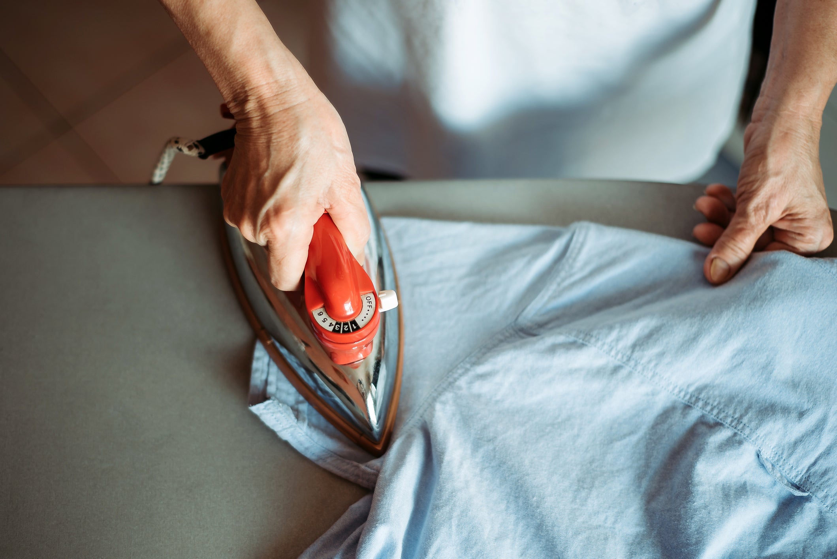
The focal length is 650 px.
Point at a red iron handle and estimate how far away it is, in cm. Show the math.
Location: (334, 270)
Opposite edges: (320, 217), (347, 320)
Apparent size = sqrt((347 - 320)^2 + (320 - 217)^2) = 106 px
Actual size ≈ 6.0 cm
Distance from the camera = focal length * actual size / apparent size = 650 * 6.0 / 106 = 36.8 cm
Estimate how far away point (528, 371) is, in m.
0.414
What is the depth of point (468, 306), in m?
0.470
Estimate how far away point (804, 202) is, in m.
0.438
